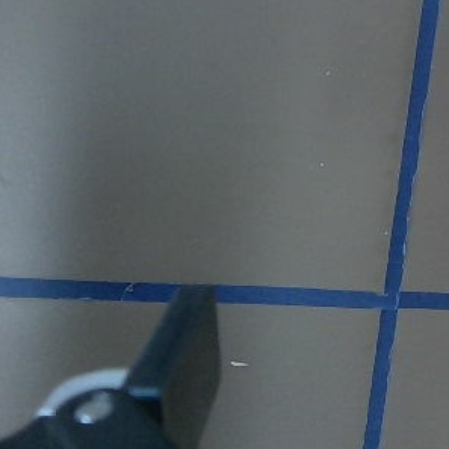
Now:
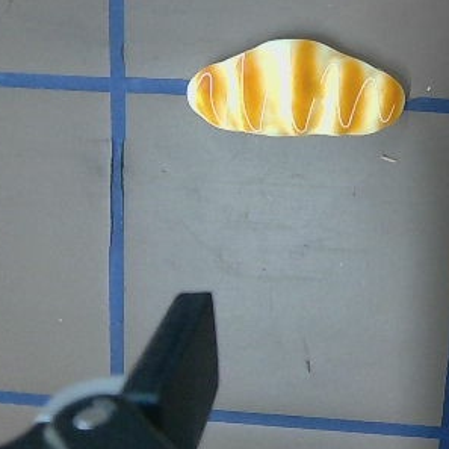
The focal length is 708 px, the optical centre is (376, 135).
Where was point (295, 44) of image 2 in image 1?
out of view
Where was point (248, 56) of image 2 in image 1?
out of view
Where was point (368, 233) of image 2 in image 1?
out of view
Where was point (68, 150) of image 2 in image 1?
out of view
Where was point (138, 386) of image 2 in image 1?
on the gripper
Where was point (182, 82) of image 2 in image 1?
out of view
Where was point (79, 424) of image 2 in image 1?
on the gripper
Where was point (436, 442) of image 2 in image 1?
out of view
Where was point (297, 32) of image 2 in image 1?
out of view
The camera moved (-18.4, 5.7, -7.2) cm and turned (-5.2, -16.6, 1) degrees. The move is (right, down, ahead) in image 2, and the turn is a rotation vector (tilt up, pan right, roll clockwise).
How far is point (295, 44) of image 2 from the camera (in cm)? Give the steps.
In image 1: out of view, so can't triangulate
Depth ≈ 43.5 cm
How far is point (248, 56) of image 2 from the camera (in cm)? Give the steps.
In image 1: out of view, so can't triangulate
Depth ≈ 43.5 cm
